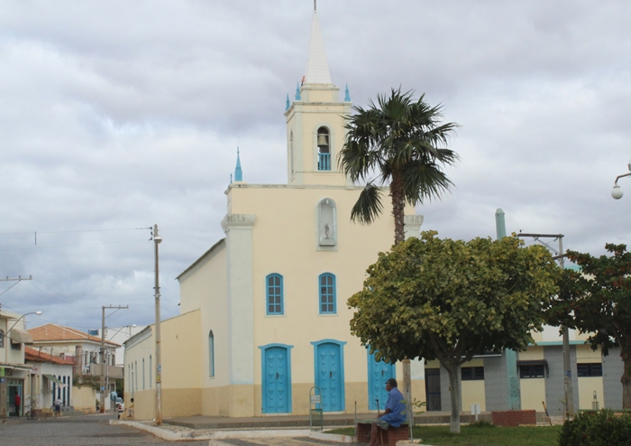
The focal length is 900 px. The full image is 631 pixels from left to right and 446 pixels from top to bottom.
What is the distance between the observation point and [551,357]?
133 ft

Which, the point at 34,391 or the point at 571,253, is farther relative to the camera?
the point at 34,391

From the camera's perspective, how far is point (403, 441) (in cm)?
1723

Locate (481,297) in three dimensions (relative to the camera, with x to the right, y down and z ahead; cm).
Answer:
(355, 159, 1920)

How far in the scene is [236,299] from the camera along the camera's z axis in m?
32.8

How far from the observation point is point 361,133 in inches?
940

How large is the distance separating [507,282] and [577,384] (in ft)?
72.0

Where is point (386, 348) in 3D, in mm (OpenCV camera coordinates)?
(1577, 2780, 20109)

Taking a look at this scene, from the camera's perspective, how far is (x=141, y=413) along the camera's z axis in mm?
46064

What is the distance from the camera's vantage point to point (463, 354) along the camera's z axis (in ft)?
67.9

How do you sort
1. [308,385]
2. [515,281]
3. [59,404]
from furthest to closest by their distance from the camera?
[59,404] > [308,385] > [515,281]

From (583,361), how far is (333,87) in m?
16.6

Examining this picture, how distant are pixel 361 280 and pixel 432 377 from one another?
8.67 m

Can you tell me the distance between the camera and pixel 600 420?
11477mm

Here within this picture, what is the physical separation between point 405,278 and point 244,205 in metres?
14.6

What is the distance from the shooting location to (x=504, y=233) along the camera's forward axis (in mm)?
35748

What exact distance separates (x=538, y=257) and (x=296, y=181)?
1626 cm

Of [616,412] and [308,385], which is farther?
[308,385]

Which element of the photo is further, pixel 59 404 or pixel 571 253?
pixel 59 404

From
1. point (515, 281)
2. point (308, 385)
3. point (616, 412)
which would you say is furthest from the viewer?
point (308, 385)

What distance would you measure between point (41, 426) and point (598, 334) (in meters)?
23.8

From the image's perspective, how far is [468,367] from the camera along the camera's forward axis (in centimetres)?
4048

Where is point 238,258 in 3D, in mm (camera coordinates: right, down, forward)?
(-2816, 1299, 32974)
